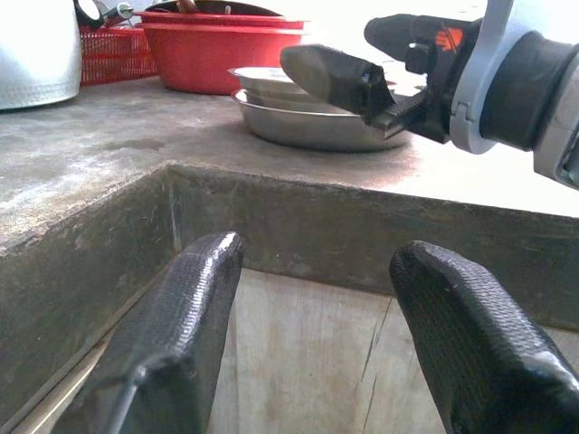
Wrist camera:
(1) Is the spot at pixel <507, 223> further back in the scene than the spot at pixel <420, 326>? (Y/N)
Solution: Y
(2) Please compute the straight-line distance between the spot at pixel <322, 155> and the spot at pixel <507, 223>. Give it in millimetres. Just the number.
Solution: 139
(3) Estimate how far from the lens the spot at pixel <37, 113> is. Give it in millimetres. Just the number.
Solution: 386
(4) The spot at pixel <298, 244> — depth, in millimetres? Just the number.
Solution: 258
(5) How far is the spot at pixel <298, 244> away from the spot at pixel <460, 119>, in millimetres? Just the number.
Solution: 129
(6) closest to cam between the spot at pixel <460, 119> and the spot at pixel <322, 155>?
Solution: spot at pixel <460, 119>
